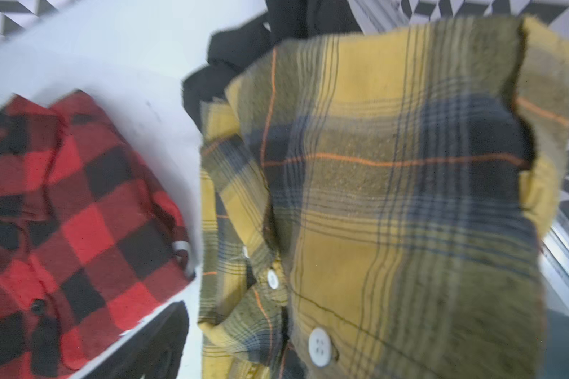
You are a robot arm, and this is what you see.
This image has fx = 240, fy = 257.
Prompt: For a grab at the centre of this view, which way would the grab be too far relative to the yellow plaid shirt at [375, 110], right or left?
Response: left

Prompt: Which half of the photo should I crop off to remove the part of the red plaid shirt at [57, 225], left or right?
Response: left

